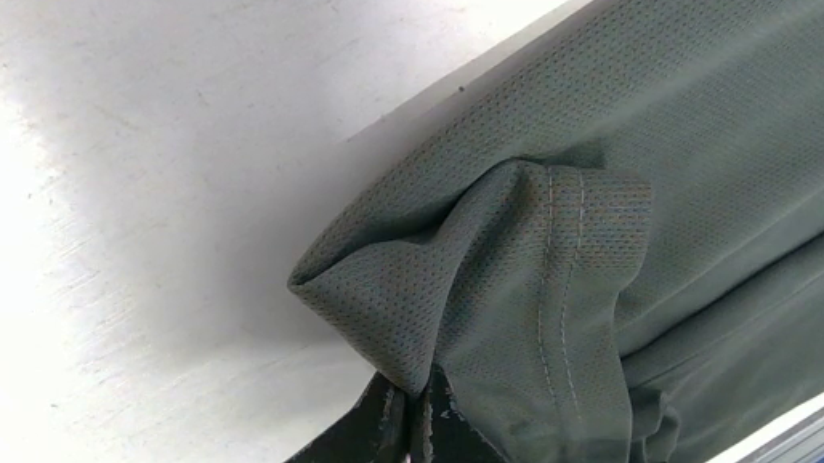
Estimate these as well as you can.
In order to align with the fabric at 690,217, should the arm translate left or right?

right

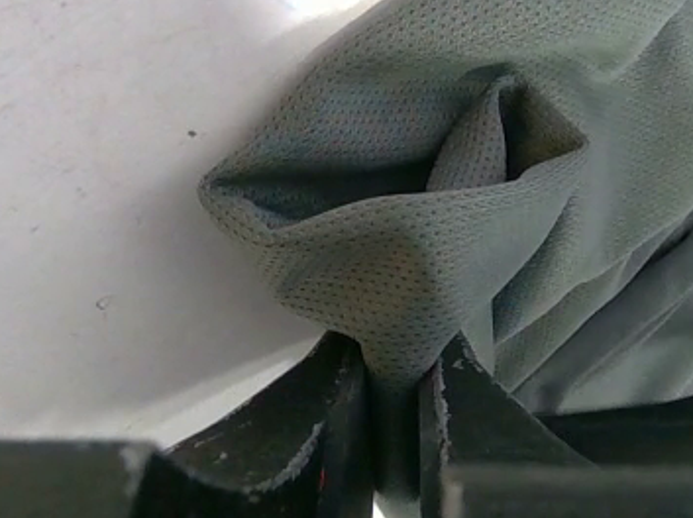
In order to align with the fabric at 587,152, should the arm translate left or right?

right

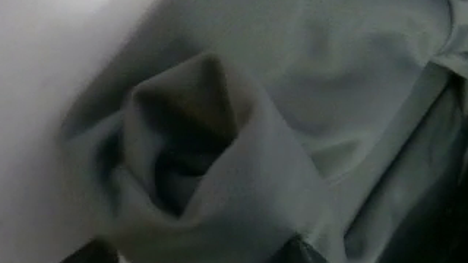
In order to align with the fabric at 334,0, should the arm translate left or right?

right

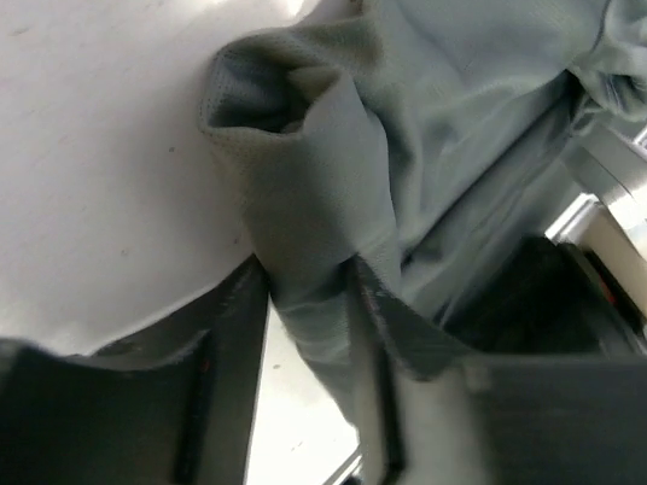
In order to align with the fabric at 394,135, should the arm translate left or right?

right

